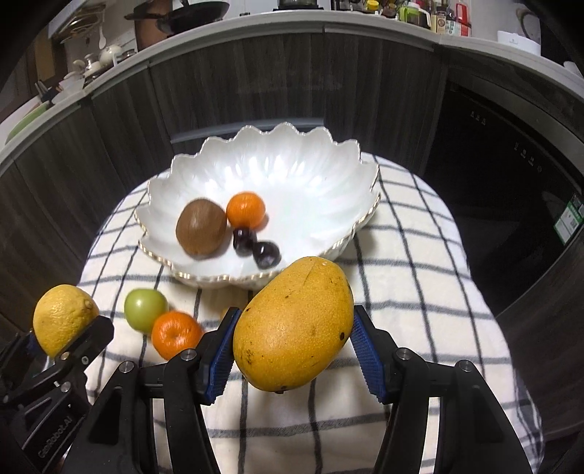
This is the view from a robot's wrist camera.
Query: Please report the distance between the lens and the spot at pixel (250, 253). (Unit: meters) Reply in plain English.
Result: The estimated depth of the spot at pixel (250, 253) from the camera is 0.238 meters.
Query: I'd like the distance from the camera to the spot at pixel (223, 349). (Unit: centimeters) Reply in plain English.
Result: The range from the camera to the spot at pixel (223, 349) is 8.2 centimeters.
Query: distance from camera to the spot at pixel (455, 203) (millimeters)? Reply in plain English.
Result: The spot at pixel (455, 203) sits 582 millimeters from the camera.
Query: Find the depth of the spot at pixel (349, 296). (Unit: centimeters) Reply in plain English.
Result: In camera coordinates, the spot at pixel (349, 296) has a depth of 10.6 centimeters.
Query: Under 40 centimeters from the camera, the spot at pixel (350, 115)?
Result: no
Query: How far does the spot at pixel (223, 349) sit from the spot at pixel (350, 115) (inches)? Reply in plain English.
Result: From the spot at pixel (350, 115) to the spot at pixel (223, 349) it is 30.5 inches.
